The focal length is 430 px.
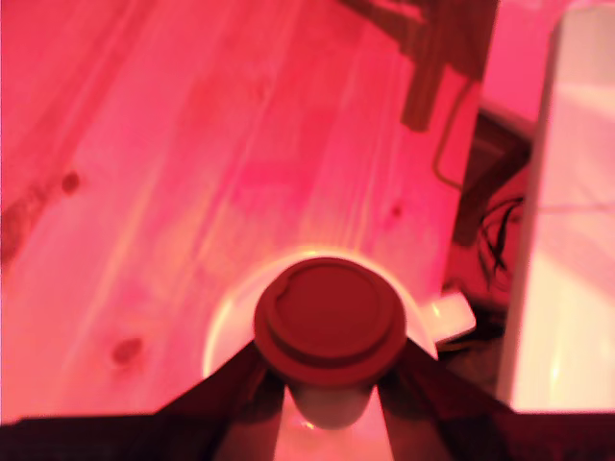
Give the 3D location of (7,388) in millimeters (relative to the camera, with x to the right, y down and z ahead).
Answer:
(-154, 78, 220)

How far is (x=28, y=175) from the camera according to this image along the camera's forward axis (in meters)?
0.26

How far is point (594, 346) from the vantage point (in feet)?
0.76

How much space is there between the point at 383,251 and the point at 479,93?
134 millimetres

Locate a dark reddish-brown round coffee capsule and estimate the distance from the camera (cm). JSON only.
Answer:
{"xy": [330, 320], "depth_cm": 8.7}

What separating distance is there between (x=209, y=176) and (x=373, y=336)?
203mm

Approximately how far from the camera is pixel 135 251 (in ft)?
0.81

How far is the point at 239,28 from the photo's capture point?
0.30 meters

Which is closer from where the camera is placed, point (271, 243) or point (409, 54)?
point (271, 243)

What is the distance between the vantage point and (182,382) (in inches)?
8.92

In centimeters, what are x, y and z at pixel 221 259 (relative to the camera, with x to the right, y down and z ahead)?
(-5.1, 1.5, 24.8)

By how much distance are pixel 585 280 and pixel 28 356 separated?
11.95 inches

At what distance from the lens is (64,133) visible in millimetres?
266

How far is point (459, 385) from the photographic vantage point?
3.41 inches

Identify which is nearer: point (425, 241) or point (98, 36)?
point (425, 241)

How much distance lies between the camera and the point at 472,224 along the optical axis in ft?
3.89

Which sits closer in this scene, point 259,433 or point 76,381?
point 259,433

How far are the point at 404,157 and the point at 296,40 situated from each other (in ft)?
0.37
